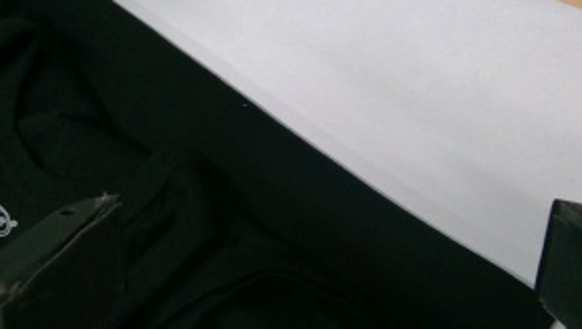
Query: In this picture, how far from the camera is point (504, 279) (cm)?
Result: 15.8 cm
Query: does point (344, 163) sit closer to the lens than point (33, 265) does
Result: no
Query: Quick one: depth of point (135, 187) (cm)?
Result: 20.6 cm
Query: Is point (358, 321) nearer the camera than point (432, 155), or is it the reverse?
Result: point (358, 321)
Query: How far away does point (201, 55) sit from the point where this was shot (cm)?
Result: 24.8 cm
